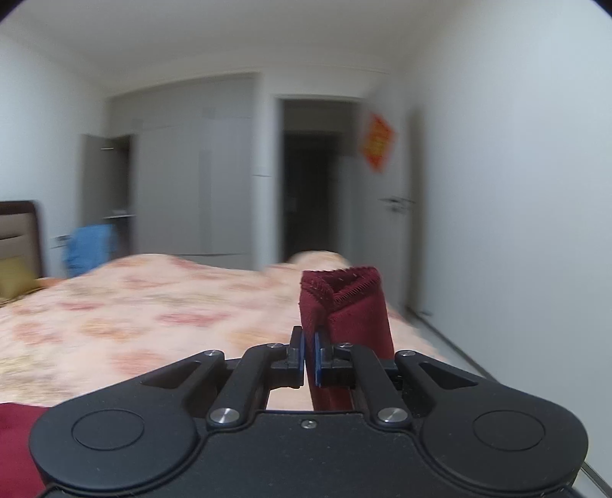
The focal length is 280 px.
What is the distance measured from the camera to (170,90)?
2323mm

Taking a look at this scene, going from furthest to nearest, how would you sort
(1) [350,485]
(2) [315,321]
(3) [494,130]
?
(3) [494,130] → (2) [315,321] → (1) [350,485]

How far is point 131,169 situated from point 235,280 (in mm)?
2819

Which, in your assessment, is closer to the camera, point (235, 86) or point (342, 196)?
point (235, 86)

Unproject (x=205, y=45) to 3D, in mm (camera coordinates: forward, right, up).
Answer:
(2044, -1024, 2136)

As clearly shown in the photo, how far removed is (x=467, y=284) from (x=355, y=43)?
2.369m

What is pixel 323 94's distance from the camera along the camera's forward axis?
8.066 feet

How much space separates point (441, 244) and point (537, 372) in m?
1.201

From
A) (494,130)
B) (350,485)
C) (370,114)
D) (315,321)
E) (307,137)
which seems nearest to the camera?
(350,485)

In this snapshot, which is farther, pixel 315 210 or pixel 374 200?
pixel 315 210

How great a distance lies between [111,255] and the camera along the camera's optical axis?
2.186 metres

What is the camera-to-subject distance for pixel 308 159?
406.1 centimetres

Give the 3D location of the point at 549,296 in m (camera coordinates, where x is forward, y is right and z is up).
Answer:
(1.009, 1.144, -0.155)

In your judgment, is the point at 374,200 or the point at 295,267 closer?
the point at 295,267

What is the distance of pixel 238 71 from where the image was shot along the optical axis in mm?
2326

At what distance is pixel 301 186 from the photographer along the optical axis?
161.59 inches

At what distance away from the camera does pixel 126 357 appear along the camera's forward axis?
1.777 ft

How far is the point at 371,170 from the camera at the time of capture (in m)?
2.371

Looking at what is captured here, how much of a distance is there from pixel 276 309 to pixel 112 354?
49.6cm

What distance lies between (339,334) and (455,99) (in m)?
2.112

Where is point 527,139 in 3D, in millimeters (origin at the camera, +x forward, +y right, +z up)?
(1033, 1101, 630)

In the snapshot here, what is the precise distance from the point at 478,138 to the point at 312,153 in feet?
9.628

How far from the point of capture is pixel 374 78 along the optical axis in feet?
7.995
